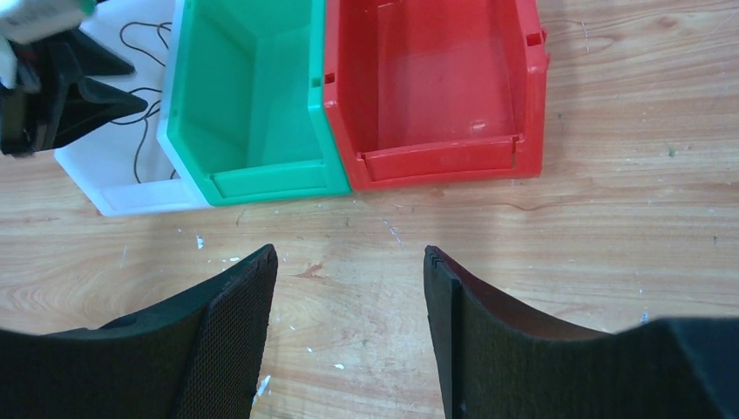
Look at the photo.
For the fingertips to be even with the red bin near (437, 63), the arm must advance 7.4in.
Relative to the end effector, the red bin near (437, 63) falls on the right.
